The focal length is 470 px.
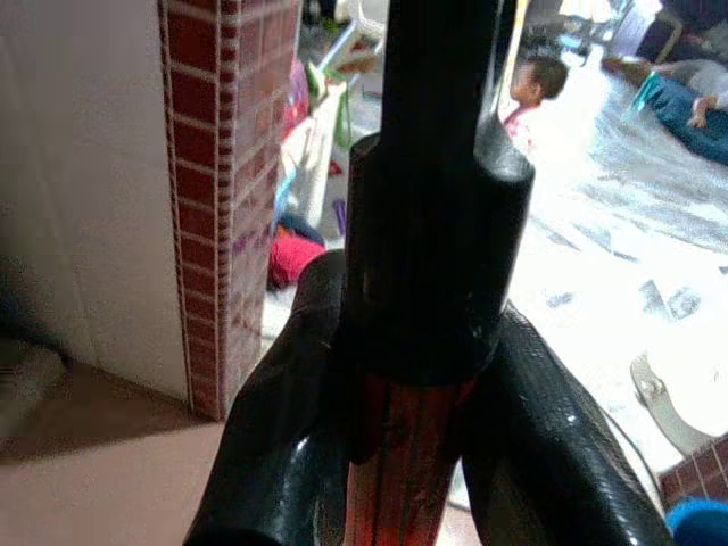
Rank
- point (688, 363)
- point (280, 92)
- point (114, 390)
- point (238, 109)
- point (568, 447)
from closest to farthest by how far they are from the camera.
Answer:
point (568, 447), point (238, 109), point (280, 92), point (114, 390), point (688, 363)

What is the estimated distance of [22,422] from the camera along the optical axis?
78.0cm

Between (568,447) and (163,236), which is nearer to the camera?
(568,447)

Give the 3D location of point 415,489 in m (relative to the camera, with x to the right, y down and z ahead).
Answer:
(0.008, 0.037, 0.078)

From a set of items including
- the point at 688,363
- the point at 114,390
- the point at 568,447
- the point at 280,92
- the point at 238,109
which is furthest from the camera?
the point at 688,363

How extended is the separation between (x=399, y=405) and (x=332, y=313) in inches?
0.67

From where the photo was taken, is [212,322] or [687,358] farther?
[687,358]

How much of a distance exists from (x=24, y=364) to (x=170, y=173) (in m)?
0.539

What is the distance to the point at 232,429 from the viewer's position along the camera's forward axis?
0.194 feet

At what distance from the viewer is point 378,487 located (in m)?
0.080

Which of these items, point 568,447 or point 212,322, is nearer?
point 568,447

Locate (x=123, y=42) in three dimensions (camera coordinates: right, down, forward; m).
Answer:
(-0.229, -0.215, 0.432)

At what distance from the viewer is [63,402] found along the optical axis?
2.699 feet

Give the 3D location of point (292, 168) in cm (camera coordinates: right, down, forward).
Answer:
(-14.2, -19.5, 88.3)

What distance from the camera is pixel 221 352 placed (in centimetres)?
70.5

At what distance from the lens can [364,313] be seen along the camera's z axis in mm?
61

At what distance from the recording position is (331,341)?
0.066 m

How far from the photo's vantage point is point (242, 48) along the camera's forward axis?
1.375 feet

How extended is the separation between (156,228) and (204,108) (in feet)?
0.650

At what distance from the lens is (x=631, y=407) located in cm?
107.7

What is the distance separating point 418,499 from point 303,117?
87.0 centimetres

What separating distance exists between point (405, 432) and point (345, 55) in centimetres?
124.2

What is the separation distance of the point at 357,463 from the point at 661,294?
5.424 feet
